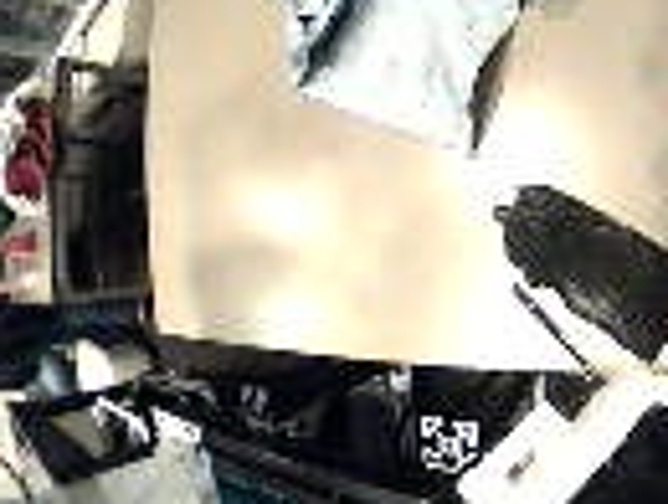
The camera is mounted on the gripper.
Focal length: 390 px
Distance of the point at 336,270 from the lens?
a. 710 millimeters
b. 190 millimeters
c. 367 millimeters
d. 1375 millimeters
c.
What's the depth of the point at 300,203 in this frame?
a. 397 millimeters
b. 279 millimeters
a.
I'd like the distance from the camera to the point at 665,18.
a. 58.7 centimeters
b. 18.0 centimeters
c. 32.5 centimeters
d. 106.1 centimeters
b.
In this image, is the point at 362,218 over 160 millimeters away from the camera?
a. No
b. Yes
b.
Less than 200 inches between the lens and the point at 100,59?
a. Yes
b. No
a.
